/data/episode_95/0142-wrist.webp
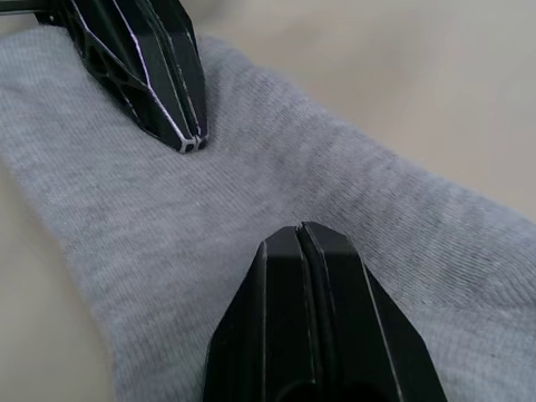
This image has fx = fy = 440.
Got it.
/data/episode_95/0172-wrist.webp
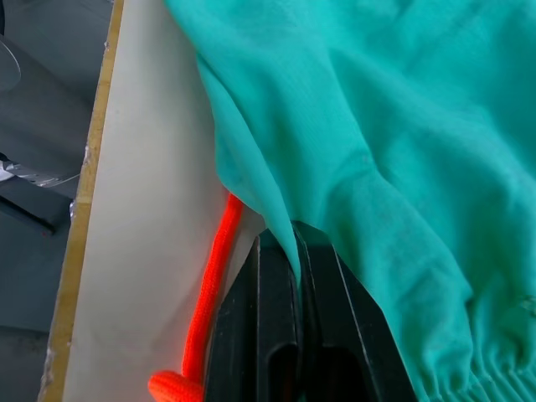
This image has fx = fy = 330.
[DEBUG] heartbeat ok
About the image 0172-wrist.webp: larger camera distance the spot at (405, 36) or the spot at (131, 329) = spot at (405, 36)
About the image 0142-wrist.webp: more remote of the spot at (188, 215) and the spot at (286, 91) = spot at (286, 91)
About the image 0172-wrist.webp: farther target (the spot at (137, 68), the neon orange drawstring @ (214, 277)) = spot at (137, 68)
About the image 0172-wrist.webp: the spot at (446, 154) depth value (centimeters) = 10.2
